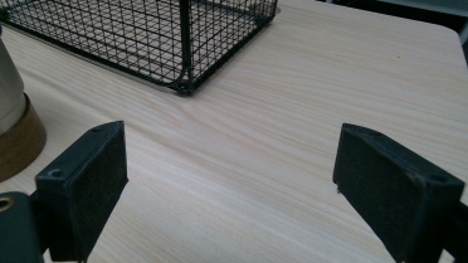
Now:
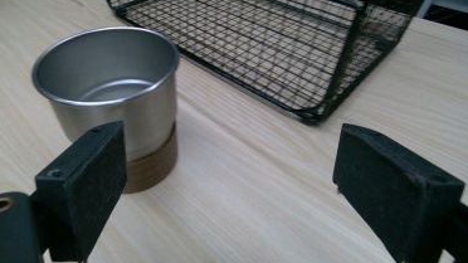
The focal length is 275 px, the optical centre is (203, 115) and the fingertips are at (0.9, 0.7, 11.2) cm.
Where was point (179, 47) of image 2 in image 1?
[60, 42]
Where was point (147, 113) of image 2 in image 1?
out of view
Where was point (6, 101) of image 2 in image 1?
out of view
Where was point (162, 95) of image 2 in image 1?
out of view
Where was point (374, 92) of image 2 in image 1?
[249, 61]
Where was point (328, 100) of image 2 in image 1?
[188, 67]
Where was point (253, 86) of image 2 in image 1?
[131, 68]
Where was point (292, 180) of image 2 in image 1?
[162, 147]
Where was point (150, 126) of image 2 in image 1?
out of view
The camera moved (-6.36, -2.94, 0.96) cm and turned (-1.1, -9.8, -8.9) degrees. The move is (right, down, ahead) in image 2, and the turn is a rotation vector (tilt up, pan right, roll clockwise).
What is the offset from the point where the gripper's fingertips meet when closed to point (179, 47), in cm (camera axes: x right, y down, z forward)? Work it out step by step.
Same point in image 1: (60, 42)
Lens distortion: small
Without the rotation = (60, 42) rotated by (1.1, 9.8, 8.9) degrees = (127, 25)
Shift in x = 127 - 179 = -52 px
Pixels from centre = 127 - 203 = -76 px
Depth = (focal length * move right - pixels from centre * move ahead) / shift = (275 * (-6.36) - (-76) * 0.96) / (-52) = (-1749 - (-72.96)) / (-52) = -1676.04 / (-52) = 32.2 cm
Right of the camera = (x - centre x) * depth / focal length = (179 - 203) * 32.2 / 275 = -2.8 cm
Down from the camera = (y - centre y) * depth / focal length = (47 - 115) * 32.2 / 275 = -8.0 cm
Offset = (right, down, depth) - fingertips = (-2.8, -8.0, 32.2) - (0.9, 0.7, 11.2) = (-3.7, -8.7, 21.0) cm
Between the fingers? no
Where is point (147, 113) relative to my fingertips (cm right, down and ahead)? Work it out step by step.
Same point in image 1: out of view, so can't triangulate
Depth ~ 14.3 cm
Right of the camera = (x - centre x) * depth / focal length = (147 - 203) * 14.3 / 275 = -2.9 cm
Down from the camera = (y - centre y) * depth / focal length = (113 - 115) * 14.3 / 275 = -0.1 cm
Offset = (right, down, depth) - fingertips = (-2.9, -0.1, 14.3) - (0.9, 0.7, 11.2) = (-3.8, -0.8, 3.1) cm
Between the fingers? no
